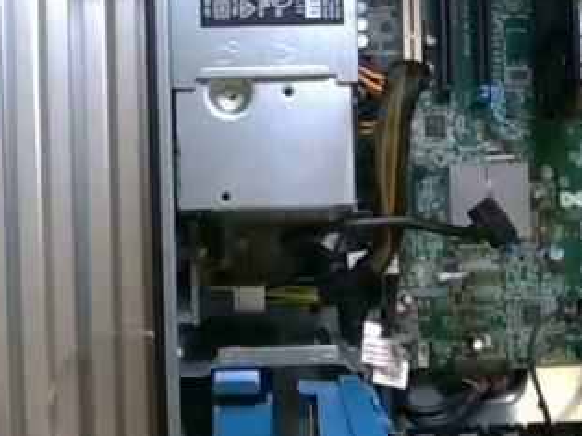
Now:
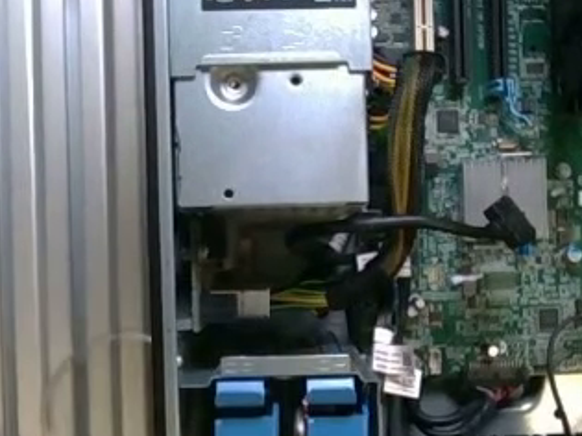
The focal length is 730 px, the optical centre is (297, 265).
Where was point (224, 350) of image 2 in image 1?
[222, 342]
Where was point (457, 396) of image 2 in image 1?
[444, 387]
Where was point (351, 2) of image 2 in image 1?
[340, 19]
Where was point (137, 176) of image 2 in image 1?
[139, 178]
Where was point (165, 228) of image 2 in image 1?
[166, 229]
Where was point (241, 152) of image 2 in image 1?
[237, 158]
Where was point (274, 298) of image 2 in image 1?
[269, 294]
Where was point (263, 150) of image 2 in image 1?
[257, 157]
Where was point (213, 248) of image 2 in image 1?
[211, 248]
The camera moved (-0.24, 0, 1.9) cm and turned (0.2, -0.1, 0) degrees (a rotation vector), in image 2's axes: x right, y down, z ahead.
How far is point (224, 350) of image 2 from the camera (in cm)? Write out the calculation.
In image 1: (222, 342)
Lens distortion: small
Without the rotation = (222, 342) rotated by (-0.2, 0.1, 0) degrees = (223, 345)
Shift in y = 345 − 350 = -5 px, too small to triangulate
Depth by eye ≈ 28.4 cm
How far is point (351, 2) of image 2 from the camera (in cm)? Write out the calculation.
In image 1: (340, 19)
Lens distortion: small
Without the rotation = (340, 19) rotated by (-0.2, 0.1, 0) degrees = (341, 22)
Shift in y = 22 − 2 = 20 px
Pixels from centre = 22 − 265 = -243 px
Depth = (focal length × move down − pixels from centre × move ahead) / shift = (730 × 0 − (-243) × 1.9) / 20 = (0 − (-461.7)) / 20 = 461.7 / 20 = 23.1 cm
